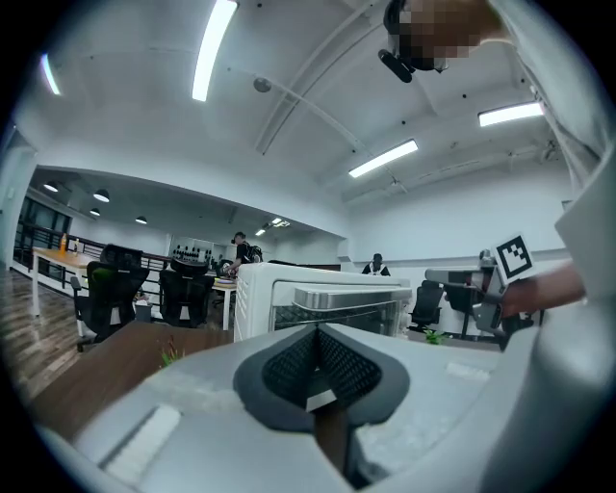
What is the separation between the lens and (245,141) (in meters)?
2.36

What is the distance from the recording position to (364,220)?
11.728 feet

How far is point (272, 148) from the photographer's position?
2506 millimetres

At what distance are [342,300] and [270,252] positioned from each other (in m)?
4.97

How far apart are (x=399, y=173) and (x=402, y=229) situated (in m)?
1.17

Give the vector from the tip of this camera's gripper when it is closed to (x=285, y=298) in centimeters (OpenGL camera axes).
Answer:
(-3.9, -0.8, -6.0)

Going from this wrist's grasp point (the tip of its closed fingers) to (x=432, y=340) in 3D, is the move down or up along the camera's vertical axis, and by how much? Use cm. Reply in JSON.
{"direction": "down", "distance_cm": 25.4}

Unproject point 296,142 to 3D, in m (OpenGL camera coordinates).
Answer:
(-0.266, 2.011, -2.370)

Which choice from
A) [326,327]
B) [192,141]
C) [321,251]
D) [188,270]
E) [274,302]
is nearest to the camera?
[326,327]

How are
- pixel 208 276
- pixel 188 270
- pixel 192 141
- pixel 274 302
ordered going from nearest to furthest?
pixel 274 302 → pixel 188 270 → pixel 208 276 → pixel 192 141

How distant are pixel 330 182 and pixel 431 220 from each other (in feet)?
7.48

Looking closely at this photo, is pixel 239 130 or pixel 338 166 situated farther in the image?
pixel 338 166

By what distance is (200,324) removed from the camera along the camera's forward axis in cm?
124.7

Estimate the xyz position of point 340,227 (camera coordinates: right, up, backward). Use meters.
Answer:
(0.760, 0.543, -3.709)

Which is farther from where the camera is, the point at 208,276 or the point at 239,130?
the point at 239,130

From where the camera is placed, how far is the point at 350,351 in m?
0.07

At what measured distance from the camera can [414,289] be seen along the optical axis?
8.244 feet

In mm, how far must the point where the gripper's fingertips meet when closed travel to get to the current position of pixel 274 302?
76

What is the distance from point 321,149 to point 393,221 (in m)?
2.16

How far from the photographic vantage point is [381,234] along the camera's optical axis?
10.408 ft

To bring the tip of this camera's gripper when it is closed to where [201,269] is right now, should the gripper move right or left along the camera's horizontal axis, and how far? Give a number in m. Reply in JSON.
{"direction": "left", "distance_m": 0.970}

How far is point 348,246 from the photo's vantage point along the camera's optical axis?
3739 millimetres

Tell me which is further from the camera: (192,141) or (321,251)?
(321,251)

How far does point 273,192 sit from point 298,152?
3.179 ft

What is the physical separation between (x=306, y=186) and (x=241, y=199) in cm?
151.1

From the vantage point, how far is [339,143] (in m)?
2.31

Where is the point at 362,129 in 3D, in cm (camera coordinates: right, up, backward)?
(81.6, 189.9, -185.8)
